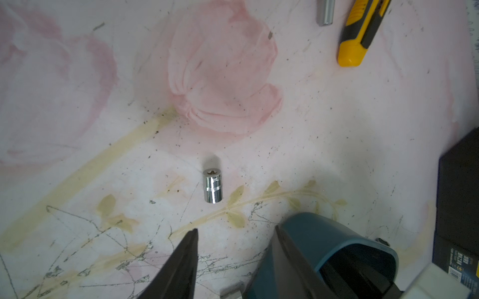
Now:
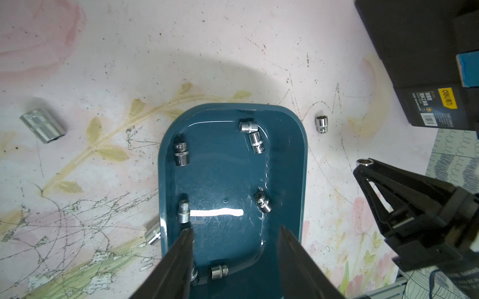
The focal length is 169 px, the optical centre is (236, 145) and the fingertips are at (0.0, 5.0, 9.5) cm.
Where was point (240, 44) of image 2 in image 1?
[359, 163]
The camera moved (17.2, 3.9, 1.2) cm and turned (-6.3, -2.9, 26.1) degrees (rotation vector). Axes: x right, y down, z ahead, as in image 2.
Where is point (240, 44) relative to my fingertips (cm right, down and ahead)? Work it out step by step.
Same point in image 1: (359, 163)
Lens distortion: small
Without the rotation = (359, 163) rotated by (6.3, 2.9, -26.1) degrees = (365, 85)
Disparity in x = 365 − 240 = 125 px
Pixels from centre = 365 − 236 = 129 px
Depth = (focal length × move right − pixels from centre × move ahead) / disparity = (169 × 17.2 − 129 × 1.2) / 125 = (2906.8 − 154.8) / 125 = 2752 / 125 = 22.0 cm
Right of the camera ≈ 0.5 cm
Down from the camera ≈ -12.3 cm
From the fingertips = (right, down, depth) − fingertips = (0.5, -12.3, 22.0) − (0.0, 5.0, 9.5) = (0.5, -17.3, 12.5) cm
Between the fingers? no
